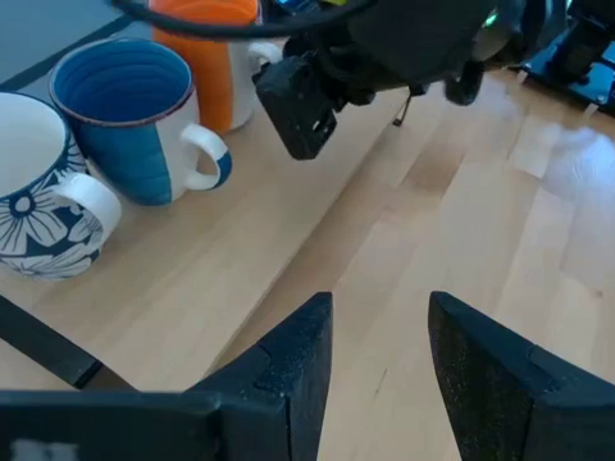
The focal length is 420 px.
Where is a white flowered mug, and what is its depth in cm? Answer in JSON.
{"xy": [19, 204], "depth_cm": 21.4}
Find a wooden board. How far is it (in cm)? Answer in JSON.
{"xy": [153, 311], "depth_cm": 29.3}
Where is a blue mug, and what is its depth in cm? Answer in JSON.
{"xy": [122, 88], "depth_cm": 30.2}
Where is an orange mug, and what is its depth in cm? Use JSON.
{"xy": [224, 62], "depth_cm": 30.9}
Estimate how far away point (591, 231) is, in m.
0.466
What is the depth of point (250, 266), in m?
0.326
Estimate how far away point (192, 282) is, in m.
0.310
